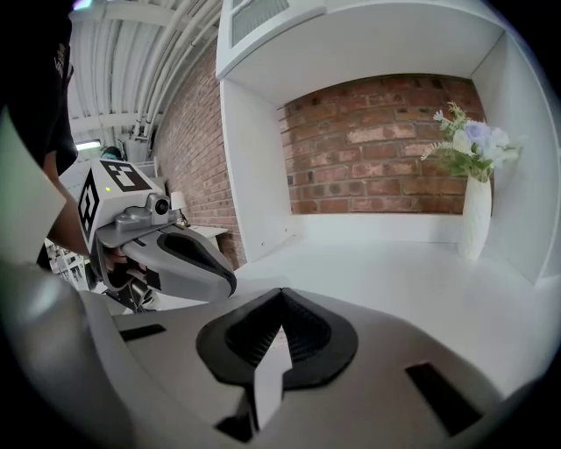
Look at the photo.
(1) I need to know: is pixel (316, 165) over 300 mm from the camera?
Solution: yes
(2) Which is further off, pixel (308, 276) or pixel (219, 300)?
Solution: pixel (308, 276)
(3) How far is pixel (308, 276) from pixel (291, 181) (mm)?
Solution: 409
(4) Estimate the distance that separates pixel (289, 166) and pixel (372, 268). I need it in mm.
Solution: 474
(5) What's the distance from my viewpoint to pixel (289, 166) (mm)?
Solution: 534
(6) Pixel (372, 268) — depth (mm)?
Solution: 244
(7) Pixel (291, 181) and pixel (245, 139): which of them is farther from the lens?
Solution: pixel (291, 181)
(8) If I drew a straight line from pixel (245, 139) to pixel (316, 165), how long would it be (mm)?
Solution: 279
